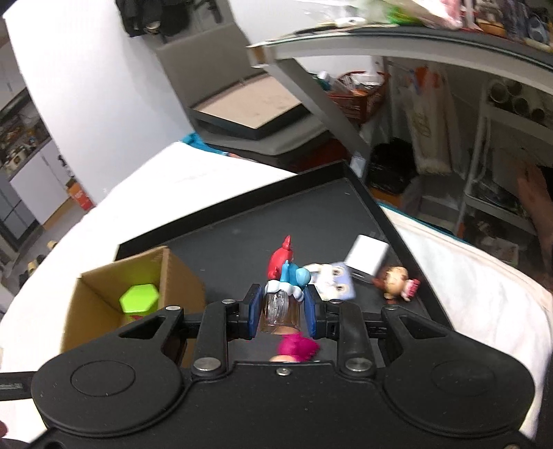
Ranking the brown-haired doll located at (395, 280) and the white charger located at (367, 257) by distance from the camera, which comes out farther?
the white charger
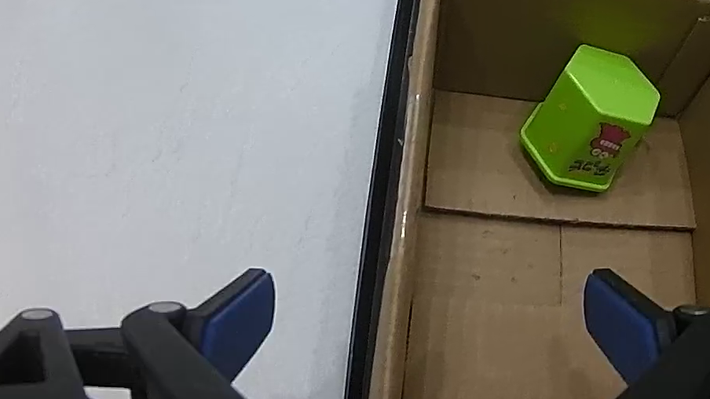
Ranking the green hexagonal container located at (591, 121) and the white cloth-covered table located at (124, 23) by distance from the camera, which comes out farther?
the white cloth-covered table
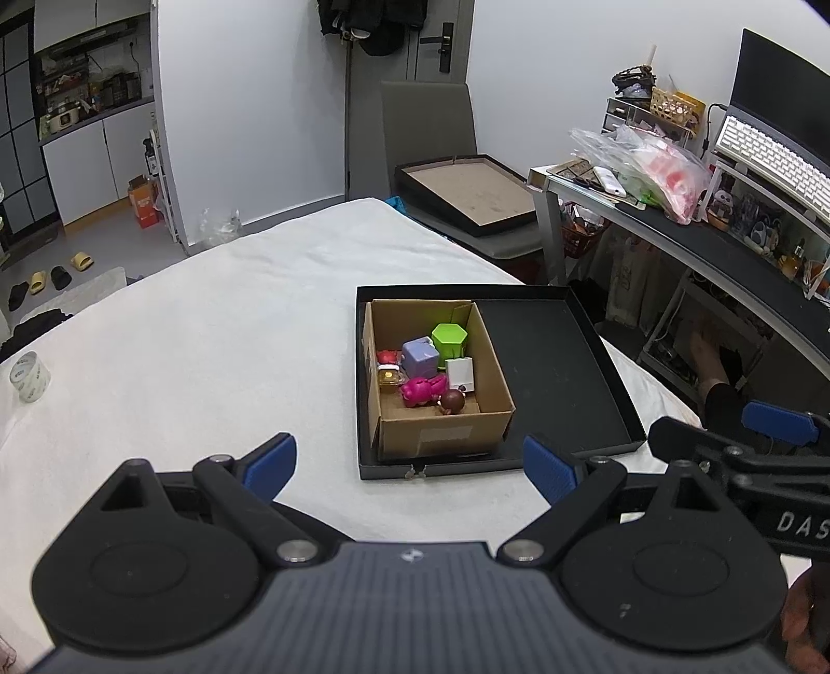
Ranking the magenta toy located at (423, 389) and the flat black tray located at (550, 363) by distance from the camera, which comes out farther?
the flat black tray
